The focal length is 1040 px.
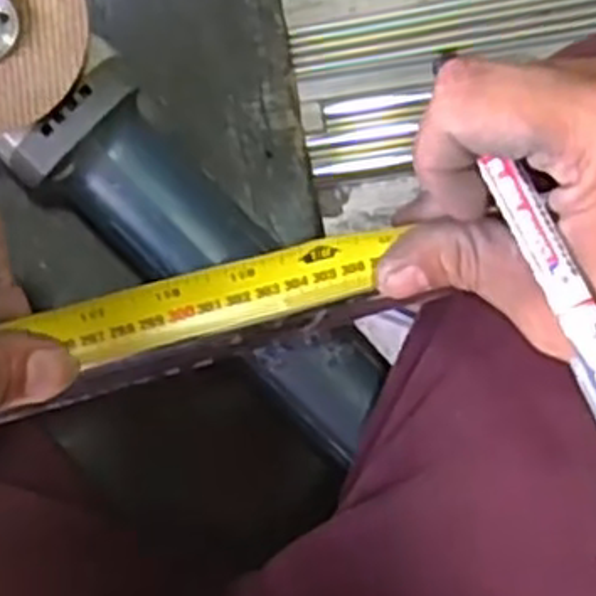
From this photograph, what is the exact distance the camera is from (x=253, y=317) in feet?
1.138

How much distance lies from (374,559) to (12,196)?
0.273 m

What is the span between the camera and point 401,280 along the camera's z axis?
34.3 cm

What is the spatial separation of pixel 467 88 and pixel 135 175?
0.219 m

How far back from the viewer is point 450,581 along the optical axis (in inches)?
14.27

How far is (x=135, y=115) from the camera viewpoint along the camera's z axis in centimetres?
47.0

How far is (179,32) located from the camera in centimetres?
53.3

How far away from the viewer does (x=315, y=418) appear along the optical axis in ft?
1.556

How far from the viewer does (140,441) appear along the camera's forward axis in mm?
520

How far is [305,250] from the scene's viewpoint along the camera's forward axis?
34.5 cm

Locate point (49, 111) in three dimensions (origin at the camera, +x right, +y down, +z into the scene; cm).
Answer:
(-10.6, -7.9, 44.6)

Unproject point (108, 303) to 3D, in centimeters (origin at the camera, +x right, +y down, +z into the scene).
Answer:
(-6.2, 0.2, 33.5)

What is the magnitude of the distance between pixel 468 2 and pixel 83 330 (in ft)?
2.238

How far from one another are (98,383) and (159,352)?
0.074 feet

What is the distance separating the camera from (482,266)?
0.331 meters

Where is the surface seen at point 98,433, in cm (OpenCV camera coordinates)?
(-10.2, 6.9, 52.3)
